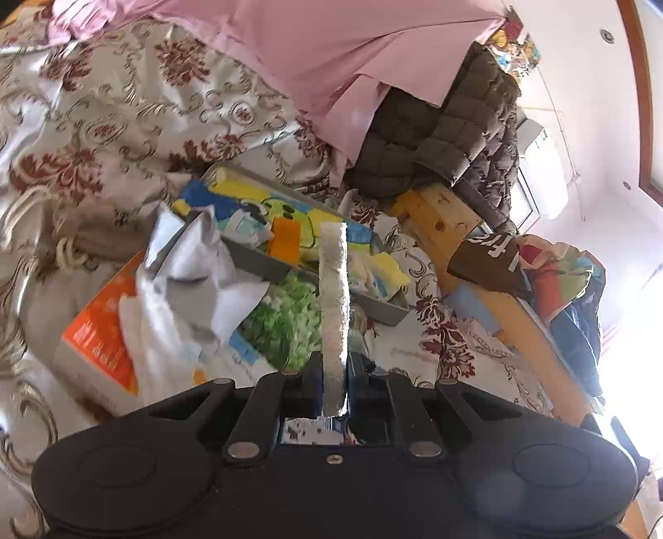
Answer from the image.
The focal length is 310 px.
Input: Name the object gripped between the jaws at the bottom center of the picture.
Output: It is a thin, whitish strip with a rough surface, held upright.
Input: Measure how far the tray seen at (389, 309) and the floral bedspread seen at (103, 124) are from each other. Report lengths in inches.
Output: It comes to 20.9 in.
Input: Please estimate how far the brown quilted jacket seen at (448, 137) lies from the orange box seen at (99, 339). Report lengths in inches.
Output: 32.0 in
Input: Is the brown quilted jacket seen at (448, 137) more than 12 in from where the picture was taken? Reply YES or NO.
Output: YES
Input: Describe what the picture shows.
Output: A black gripper holds a thin whitish strip upright over a floral-patterned fabric with a grey tray of colorful items, an orange and white box and crumpled silvery packaging, while pink fabric, a dark quilted garment and other clothes lie beyond.
Input: Guess how far the floral bedspread seen at (103, 124) is from the lens. Report lengths in inches.
Output: That's 12.9 in.
